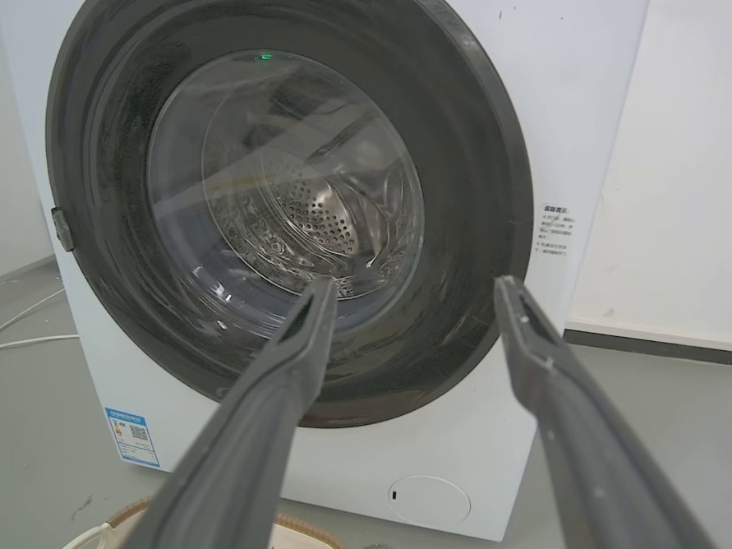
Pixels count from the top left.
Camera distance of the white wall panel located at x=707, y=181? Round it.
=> 79 cm
